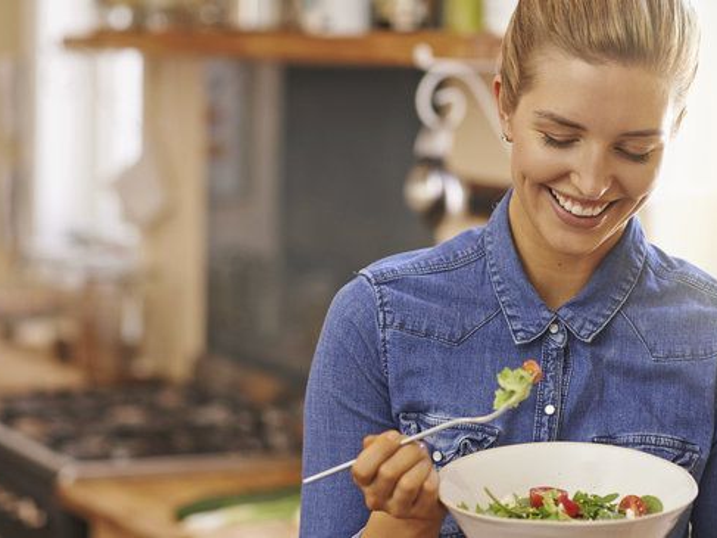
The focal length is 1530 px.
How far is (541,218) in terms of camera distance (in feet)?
4.07

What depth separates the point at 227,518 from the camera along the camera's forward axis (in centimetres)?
275

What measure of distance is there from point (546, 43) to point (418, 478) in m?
0.35

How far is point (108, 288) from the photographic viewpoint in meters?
4.12

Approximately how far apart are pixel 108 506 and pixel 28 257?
8.35 feet

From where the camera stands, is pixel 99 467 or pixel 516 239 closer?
pixel 516 239

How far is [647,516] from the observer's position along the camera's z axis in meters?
1.10

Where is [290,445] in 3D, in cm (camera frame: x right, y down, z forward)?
(-15, 38, 332)

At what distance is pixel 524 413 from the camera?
1.29 meters

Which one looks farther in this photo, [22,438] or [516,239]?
[22,438]

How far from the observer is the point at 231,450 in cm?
329

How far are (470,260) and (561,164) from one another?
0.17 metres

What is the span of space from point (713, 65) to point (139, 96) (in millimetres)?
2748

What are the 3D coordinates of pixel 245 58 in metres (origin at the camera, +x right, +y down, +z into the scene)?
(-0.28, -0.51, 3.75)

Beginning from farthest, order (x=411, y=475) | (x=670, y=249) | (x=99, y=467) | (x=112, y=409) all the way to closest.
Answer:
(x=112, y=409) → (x=99, y=467) → (x=670, y=249) → (x=411, y=475)

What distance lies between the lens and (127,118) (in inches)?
201

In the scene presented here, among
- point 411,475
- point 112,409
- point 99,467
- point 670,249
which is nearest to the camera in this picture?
point 411,475

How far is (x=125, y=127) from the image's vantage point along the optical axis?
16.8ft

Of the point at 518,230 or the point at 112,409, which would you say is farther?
the point at 112,409

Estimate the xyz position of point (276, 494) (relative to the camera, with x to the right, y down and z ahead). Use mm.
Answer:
(-156, 425, 2903)

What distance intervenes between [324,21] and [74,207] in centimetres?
269

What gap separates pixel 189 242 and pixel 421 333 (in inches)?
114

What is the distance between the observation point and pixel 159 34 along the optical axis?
363 centimetres
